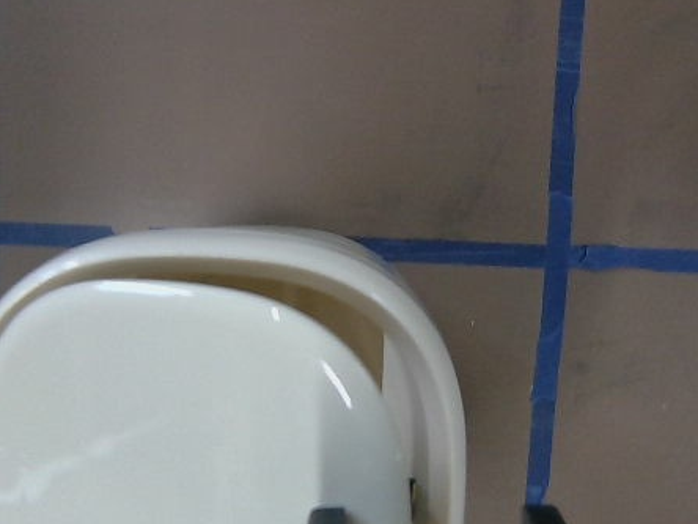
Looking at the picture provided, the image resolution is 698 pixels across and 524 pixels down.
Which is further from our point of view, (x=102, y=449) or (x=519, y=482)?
(x=519, y=482)

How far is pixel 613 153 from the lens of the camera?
0.980 feet

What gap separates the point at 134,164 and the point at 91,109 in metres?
0.028

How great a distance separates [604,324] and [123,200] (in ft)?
0.694

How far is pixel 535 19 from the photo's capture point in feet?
0.967

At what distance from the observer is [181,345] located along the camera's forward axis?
0.526ft

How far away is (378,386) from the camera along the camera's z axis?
0.173m

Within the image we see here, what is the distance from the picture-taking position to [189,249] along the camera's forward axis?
169 millimetres

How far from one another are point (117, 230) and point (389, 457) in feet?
0.645

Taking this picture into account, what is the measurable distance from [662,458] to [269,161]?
0.702 ft

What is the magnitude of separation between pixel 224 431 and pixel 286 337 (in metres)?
0.027

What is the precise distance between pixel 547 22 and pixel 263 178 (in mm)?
133

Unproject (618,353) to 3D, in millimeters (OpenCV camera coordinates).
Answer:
(116, 39, 307)

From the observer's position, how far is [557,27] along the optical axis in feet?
0.966

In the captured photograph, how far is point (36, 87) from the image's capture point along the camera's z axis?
1.012 feet

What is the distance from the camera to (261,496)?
0.541 ft

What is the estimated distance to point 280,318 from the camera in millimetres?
158

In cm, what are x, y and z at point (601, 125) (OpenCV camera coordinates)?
(10.5, -5.7, 29.8)

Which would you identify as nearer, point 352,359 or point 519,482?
point 352,359

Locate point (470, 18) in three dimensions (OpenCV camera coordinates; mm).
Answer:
(50, -99, 296)
